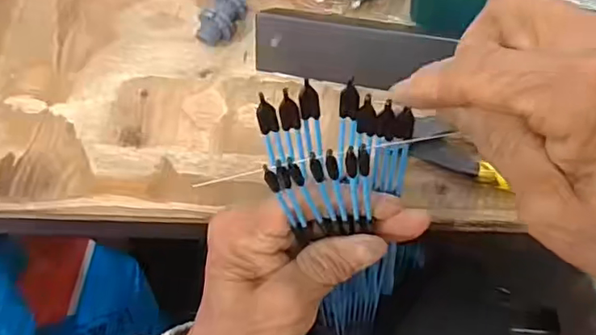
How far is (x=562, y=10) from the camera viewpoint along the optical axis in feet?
0.514

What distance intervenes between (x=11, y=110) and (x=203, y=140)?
0.435 ft

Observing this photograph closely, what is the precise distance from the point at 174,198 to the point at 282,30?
12.5 centimetres

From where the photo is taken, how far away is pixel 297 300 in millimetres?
237

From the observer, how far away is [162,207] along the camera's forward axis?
324 mm

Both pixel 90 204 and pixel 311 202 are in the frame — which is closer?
pixel 311 202

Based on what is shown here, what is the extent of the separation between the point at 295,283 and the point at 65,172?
0.181 m

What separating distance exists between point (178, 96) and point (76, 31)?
0.096 m

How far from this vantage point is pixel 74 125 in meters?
0.354

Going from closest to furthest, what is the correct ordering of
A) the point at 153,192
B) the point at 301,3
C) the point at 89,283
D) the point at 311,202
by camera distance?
the point at 311,202 → the point at 153,192 → the point at 301,3 → the point at 89,283

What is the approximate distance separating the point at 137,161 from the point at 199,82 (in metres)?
0.066

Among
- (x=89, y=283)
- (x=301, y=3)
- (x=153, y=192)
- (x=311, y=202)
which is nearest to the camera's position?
(x=311, y=202)

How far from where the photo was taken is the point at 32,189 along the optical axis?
33.6 cm

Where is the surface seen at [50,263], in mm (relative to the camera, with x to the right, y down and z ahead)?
(-286, 112, 638)

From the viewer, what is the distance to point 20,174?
343 millimetres

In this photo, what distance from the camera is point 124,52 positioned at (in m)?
0.377

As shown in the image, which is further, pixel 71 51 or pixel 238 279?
pixel 71 51

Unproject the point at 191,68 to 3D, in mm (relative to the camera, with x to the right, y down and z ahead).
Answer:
(-71, -67, 363)

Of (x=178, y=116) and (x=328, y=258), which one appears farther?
(x=178, y=116)

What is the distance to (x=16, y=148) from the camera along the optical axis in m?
0.352

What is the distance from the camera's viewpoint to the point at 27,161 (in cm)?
34.7

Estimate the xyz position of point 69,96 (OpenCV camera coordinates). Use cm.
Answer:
(-15.1, -4.7, 36.6)

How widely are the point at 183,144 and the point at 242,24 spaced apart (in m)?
0.096
